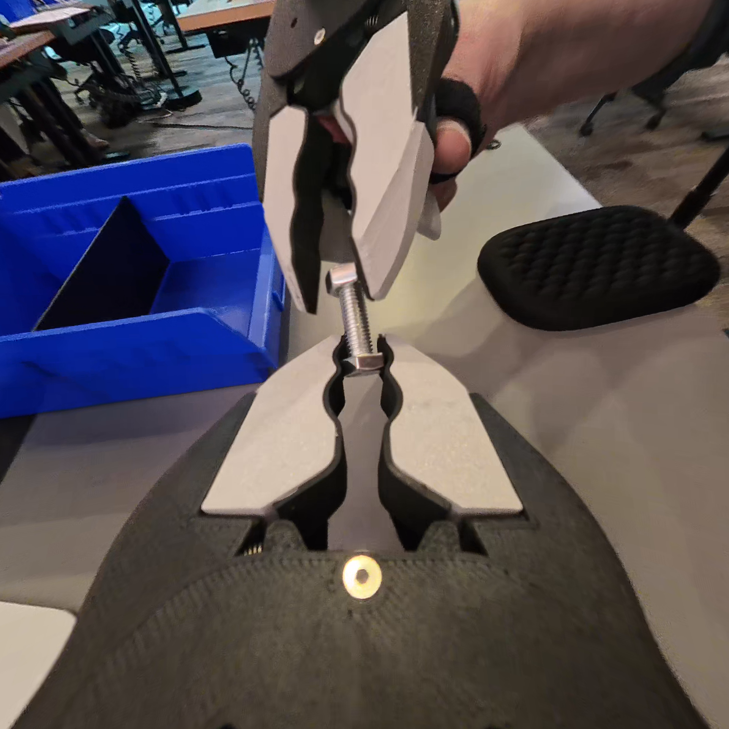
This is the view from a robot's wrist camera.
Is the distance from the camera to pixel (333, 282) smaller than the distance from the camera to pixel (714, 442)?
=> Yes
Pixel (188, 444) and pixel (714, 442): distance in centimeters? A rough figure will do.
=> 36 centimetres
Pixel (229, 388) is further than pixel (570, 551) by how much in centimeters? A rough figure will do.
=> 20 centimetres
From where this photo was taken, how far away is pixel (145, 296) in centimeters? A rough figure will do.
=> 32 centimetres
How far is pixel (21, 79) from where the picture was taken in centimeters? A rough figure will do.
=> 159 centimetres
distance from camera to pixel (188, 444) in centimeters? A rough figure will do.
=> 24 centimetres
What distance separates pixel (145, 296) from pixel (229, 388) in centimeters? A rough figure will do.
=> 15 centimetres
